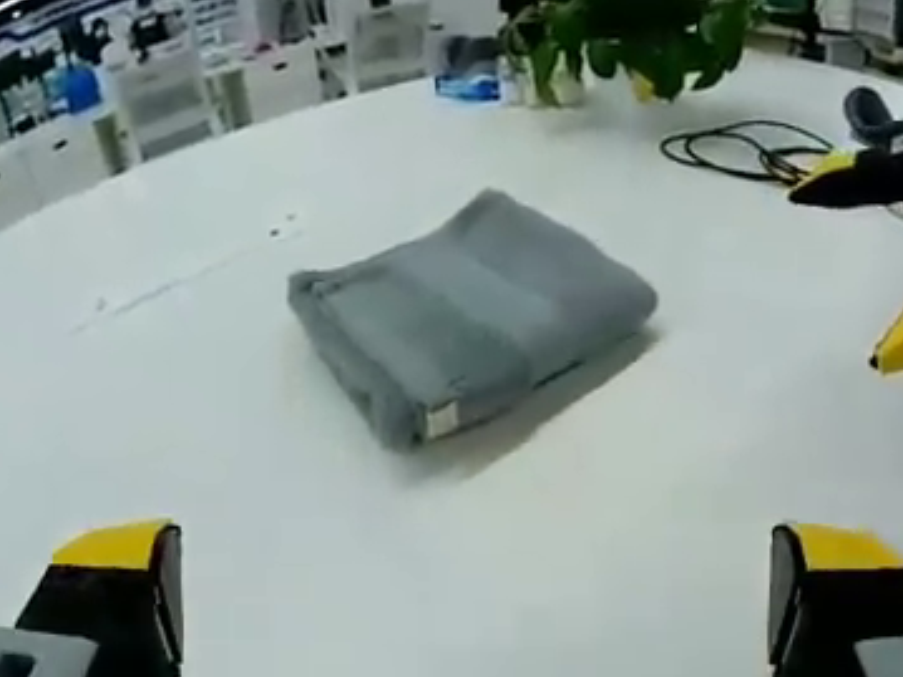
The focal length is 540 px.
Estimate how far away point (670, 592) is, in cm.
19.5
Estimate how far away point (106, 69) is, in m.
2.34
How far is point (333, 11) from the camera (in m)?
3.04
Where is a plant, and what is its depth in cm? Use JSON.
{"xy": [662, 11], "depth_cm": 61.7}
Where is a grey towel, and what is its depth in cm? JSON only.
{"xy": [441, 330], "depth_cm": 30.0}
